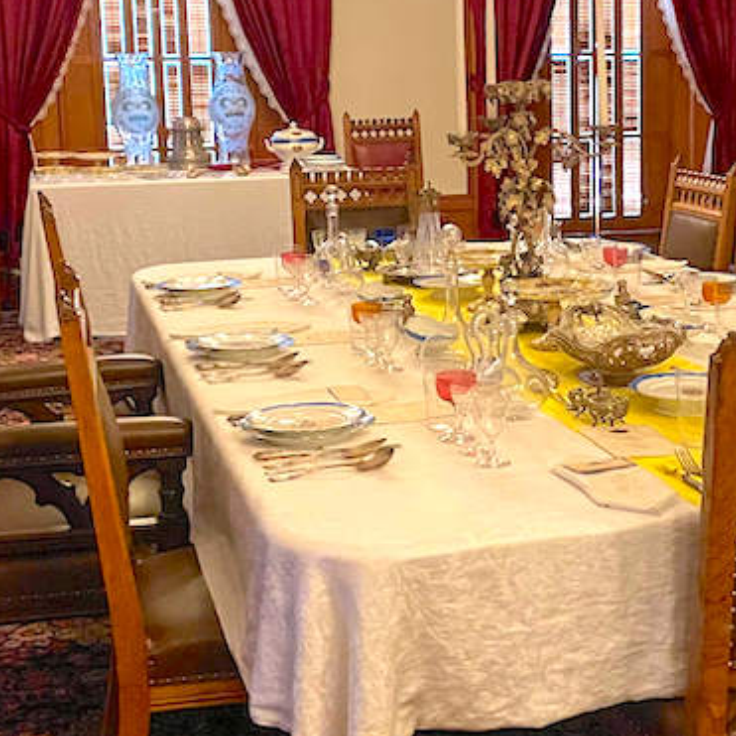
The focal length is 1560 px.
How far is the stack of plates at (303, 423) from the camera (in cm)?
251.4
